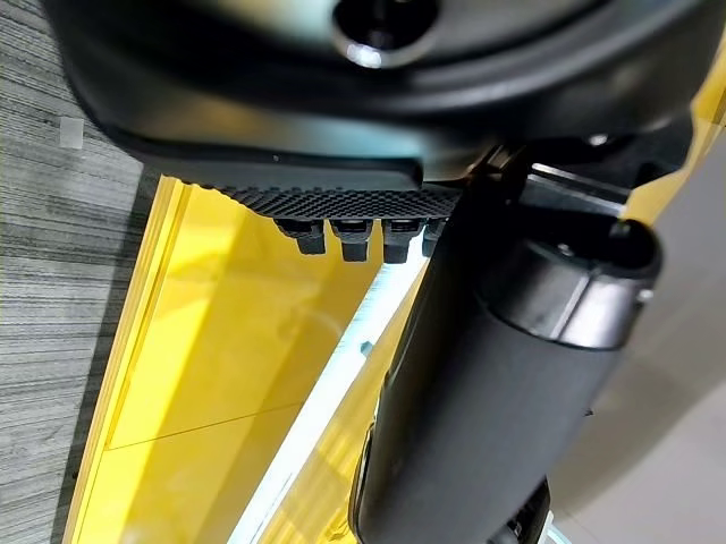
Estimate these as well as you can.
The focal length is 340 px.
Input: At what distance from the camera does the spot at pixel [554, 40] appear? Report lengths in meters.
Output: 0.040 metres.
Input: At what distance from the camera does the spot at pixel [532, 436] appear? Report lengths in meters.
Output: 0.063 metres.
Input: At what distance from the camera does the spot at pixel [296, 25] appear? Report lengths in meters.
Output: 0.039 metres.
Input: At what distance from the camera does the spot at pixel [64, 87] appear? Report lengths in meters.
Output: 0.463 metres.
